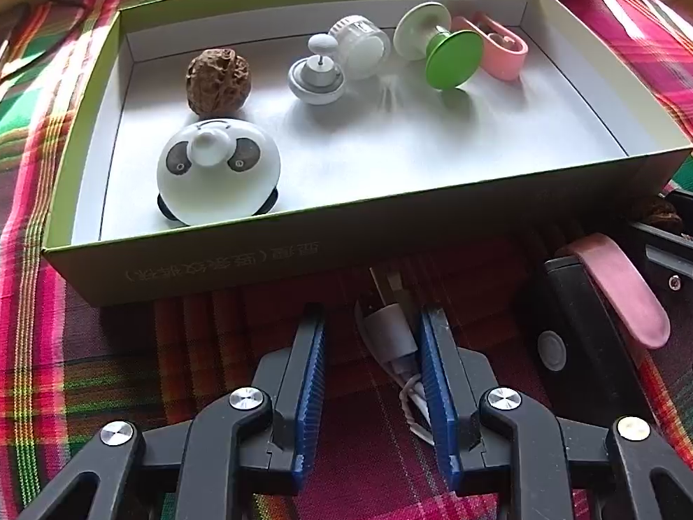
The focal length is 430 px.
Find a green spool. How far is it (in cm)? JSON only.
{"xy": [444, 50], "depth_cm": 18.1}
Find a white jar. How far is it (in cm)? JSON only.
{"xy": [363, 47], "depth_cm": 18.6}
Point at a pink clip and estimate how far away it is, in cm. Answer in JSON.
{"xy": [500, 57], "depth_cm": 20.3}
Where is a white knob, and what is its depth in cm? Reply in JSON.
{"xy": [316, 76], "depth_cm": 17.4}
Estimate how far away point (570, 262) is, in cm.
11.7
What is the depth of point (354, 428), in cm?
11.0
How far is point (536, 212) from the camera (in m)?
0.14
